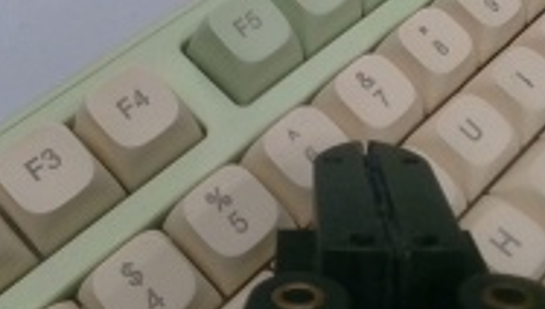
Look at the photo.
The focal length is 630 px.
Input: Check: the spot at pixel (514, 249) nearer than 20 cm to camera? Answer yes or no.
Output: yes
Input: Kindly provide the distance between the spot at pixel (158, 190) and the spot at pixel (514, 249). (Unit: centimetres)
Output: 6.6 cm
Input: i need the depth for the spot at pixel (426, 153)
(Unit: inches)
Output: 4.8 in
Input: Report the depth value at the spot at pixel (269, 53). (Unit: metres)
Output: 0.126 m
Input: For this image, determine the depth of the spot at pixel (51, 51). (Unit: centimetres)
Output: 17.1 cm
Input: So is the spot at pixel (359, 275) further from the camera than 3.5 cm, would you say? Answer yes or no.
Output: yes
